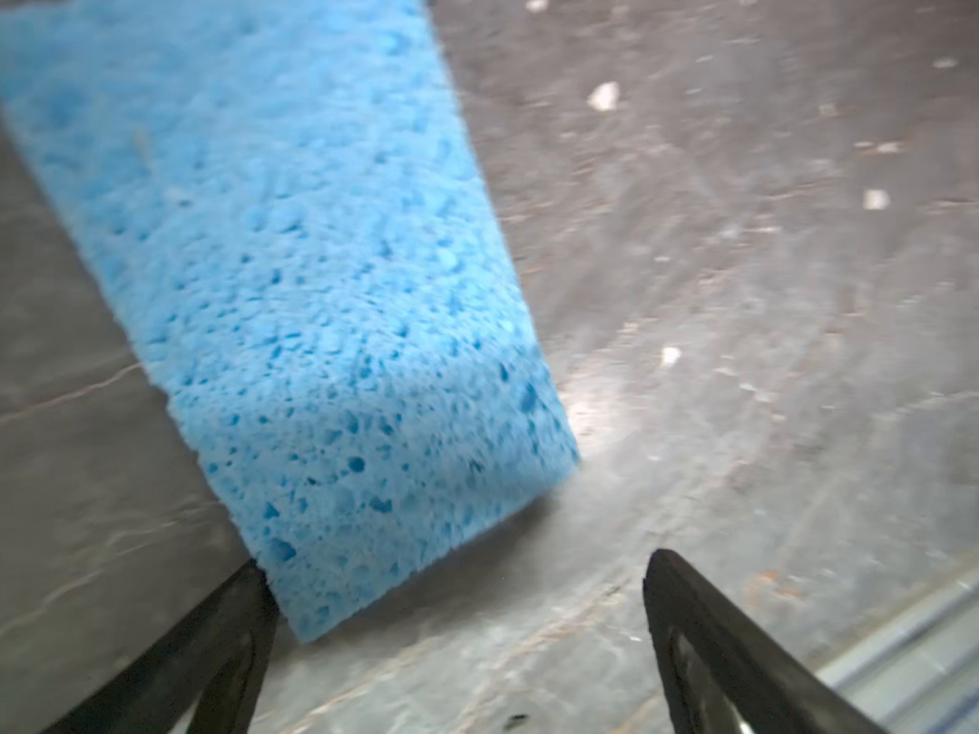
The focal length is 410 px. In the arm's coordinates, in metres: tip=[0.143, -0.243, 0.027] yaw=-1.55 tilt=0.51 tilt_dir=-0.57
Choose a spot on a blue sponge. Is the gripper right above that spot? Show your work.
Blue sponge: at (242, 141)
Going straight down, the gripper lands at: (447, 549)
Gap right in the picture ~ -0.044 m
Gap up in the picture ~ 0.090 m
Picture right, in the arm's axes = (cos(yaw), sin(yaw)) = (cos(-1.55), sin(-1.55)) = (0.021, -1.000)
Picture up, in the arm's axes = (-sin(yaw), cos(yaw)) = (1.000, 0.021)
Move = gap right * picture right + gap up * picture up = -0.044 * (0.021, -1.000) + 0.090 * (1.000, 0.021) = (0.089, 0.046) m
Goal = tip + move = (0.143, -0.243) + (0.089, 0.046) = (0.232, -0.197) m
Length of the move = sqrt(0.089**2 + 0.046**2) = 0.100 m
Lined up (within 0.02 m)? 0.100 >= 0.02, so no
